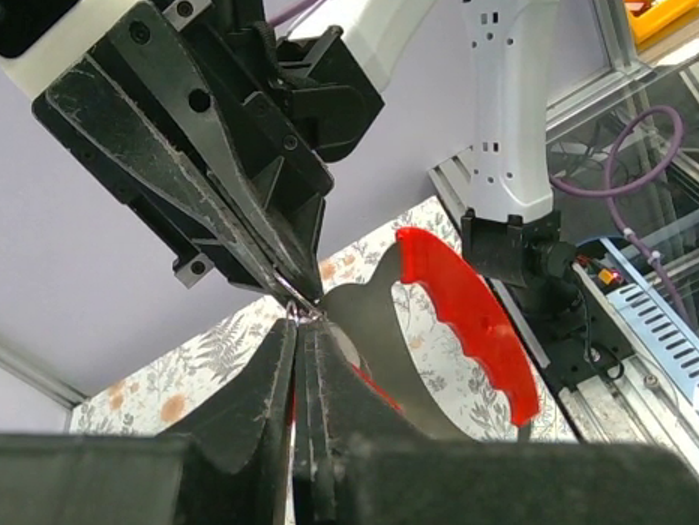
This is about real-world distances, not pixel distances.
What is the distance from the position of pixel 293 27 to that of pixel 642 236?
0.45m

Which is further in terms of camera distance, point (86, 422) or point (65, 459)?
point (86, 422)

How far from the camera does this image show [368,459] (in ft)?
0.11

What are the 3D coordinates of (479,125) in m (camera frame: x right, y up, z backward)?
(0.112, 0.120, -0.516)

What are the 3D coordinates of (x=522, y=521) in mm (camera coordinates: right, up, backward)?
(9, -14, -31)

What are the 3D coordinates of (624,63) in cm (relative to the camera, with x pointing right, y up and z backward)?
(36.9, 26.8, -80.6)

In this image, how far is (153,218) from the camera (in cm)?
23.2

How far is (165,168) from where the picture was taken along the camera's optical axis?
190mm

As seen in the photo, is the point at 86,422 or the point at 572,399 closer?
the point at 572,399

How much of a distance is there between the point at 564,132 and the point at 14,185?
0.75 m

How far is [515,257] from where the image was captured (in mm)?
526

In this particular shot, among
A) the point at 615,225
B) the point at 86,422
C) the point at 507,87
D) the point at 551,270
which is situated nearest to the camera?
the point at 507,87

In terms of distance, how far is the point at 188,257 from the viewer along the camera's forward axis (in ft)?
0.79

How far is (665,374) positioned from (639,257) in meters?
0.14

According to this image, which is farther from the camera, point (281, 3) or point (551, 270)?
point (281, 3)

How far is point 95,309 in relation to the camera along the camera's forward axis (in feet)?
3.00

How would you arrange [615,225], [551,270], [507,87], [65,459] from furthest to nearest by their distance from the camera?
[615,225]
[551,270]
[507,87]
[65,459]

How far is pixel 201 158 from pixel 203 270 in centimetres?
6.7

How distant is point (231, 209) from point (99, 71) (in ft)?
0.23

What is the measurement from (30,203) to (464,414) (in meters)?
0.64

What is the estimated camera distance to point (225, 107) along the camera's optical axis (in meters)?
0.22

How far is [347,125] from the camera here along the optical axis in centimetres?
33.6

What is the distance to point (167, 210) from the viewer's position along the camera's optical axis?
0.22 meters
